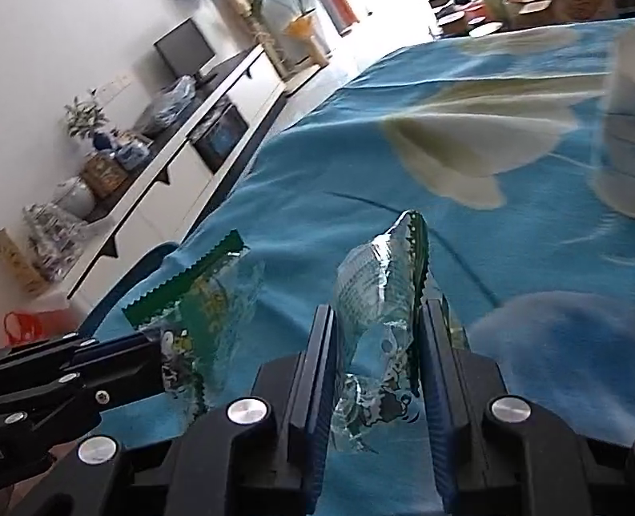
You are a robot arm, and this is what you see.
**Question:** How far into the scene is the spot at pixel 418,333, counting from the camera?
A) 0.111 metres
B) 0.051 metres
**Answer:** A) 0.111 metres

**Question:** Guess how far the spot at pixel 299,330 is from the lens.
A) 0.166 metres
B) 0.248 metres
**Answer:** B) 0.248 metres

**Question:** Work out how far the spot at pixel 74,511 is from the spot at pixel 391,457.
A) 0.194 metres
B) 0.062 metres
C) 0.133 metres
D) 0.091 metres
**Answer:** C) 0.133 metres

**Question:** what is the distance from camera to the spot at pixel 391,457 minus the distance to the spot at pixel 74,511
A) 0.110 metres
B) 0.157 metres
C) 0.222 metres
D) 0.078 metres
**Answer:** A) 0.110 metres

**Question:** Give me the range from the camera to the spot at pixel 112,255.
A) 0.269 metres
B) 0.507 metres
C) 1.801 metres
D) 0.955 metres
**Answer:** C) 1.801 metres

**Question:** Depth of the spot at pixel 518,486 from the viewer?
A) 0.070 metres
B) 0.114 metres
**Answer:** A) 0.070 metres

